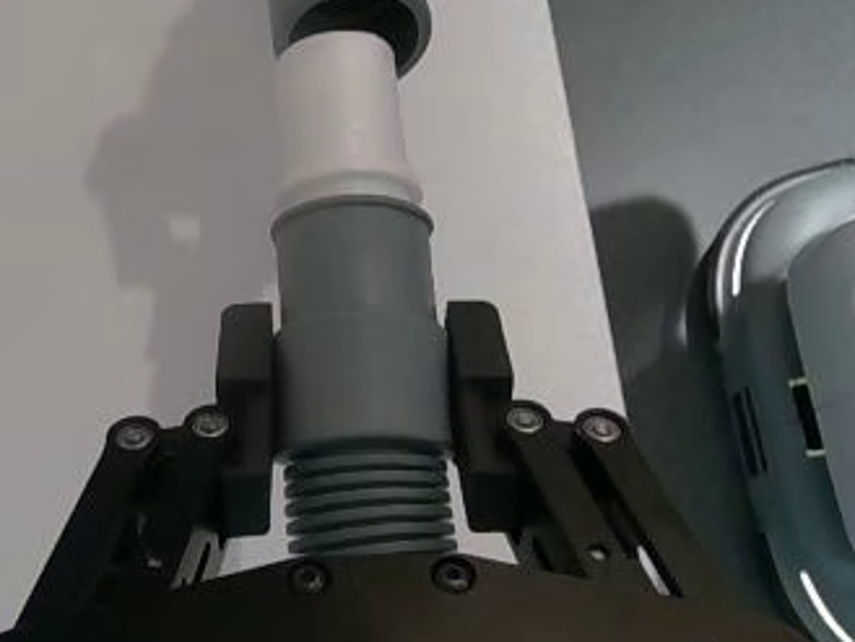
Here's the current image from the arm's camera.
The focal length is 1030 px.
Give me the width of the white-tipped hose seen at column 339, row 89, please.
21 millimeters

